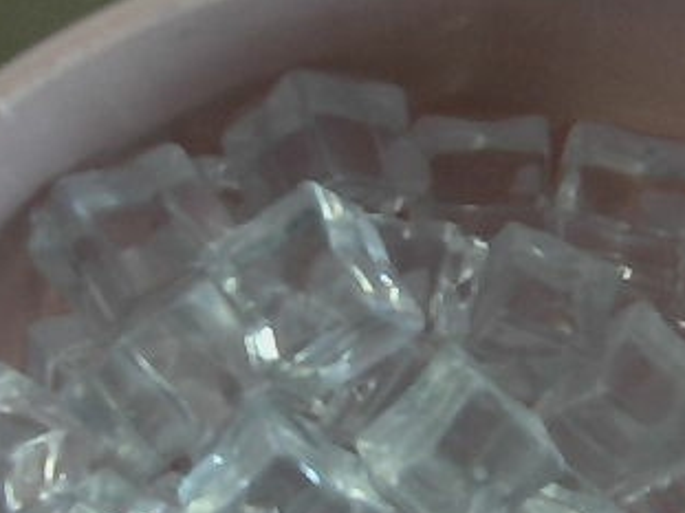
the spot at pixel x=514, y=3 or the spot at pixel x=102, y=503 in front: spot at pixel x=514, y=3
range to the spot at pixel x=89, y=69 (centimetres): 11.4
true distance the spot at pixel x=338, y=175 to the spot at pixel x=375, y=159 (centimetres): 0.7
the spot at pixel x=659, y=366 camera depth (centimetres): 17.2
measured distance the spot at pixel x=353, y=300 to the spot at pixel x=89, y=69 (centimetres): 5.7
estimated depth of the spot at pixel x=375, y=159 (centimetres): 16.9
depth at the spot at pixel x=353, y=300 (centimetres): 15.4
